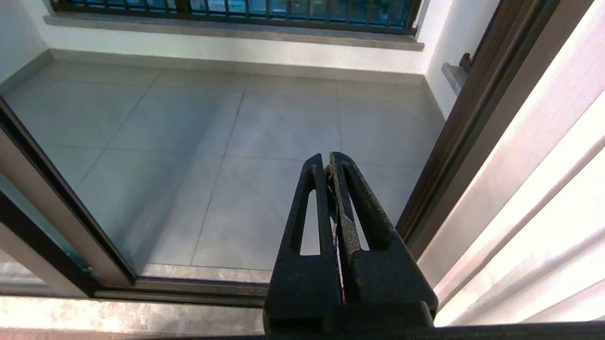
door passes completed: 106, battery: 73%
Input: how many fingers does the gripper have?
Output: two fingers
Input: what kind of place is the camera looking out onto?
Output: an empty tiled balcony
Input: Estimate the camera's range to the dark door jamb at (453, 142). No need to be exact. Spell it out.
Output: Two feet
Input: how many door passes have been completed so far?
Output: 106 door passes have been completed so far.
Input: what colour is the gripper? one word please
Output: black
